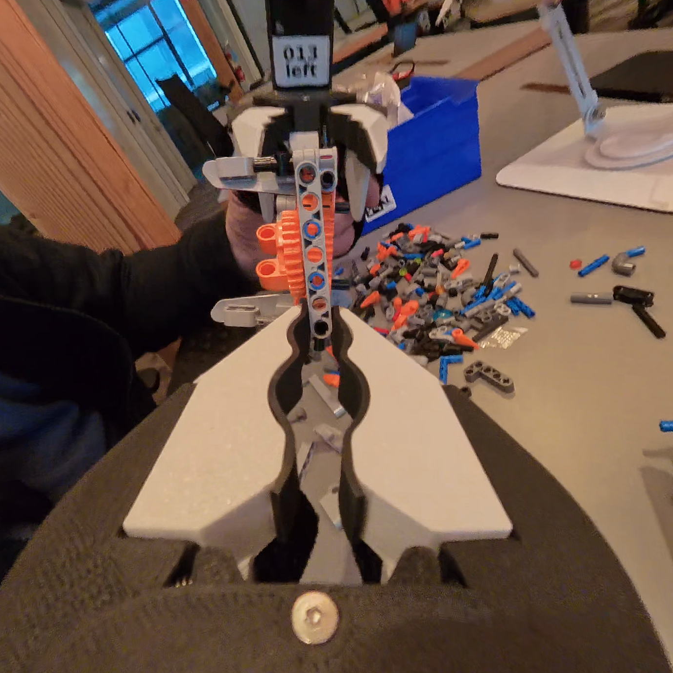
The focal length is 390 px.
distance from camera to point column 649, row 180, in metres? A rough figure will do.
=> ~0.35 metres
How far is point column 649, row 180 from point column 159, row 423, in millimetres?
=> ~434 millimetres
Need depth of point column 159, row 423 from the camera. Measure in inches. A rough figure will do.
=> ~3 inches
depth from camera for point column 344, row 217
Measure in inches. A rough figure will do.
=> ~11 inches
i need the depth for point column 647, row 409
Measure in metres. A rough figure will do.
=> ~0.22 metres
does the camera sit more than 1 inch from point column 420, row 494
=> yes
